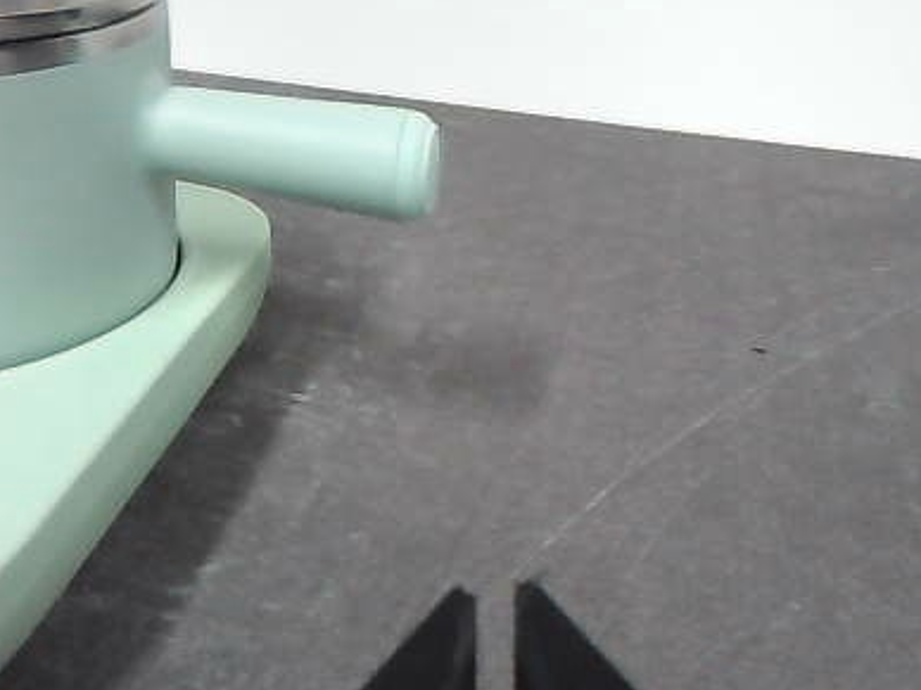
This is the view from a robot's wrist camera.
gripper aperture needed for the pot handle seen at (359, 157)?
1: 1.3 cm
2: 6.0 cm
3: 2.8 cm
3: 2.8 cm

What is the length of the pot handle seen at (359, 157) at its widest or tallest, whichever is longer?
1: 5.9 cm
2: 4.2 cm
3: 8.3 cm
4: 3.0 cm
3: 8.3 cm

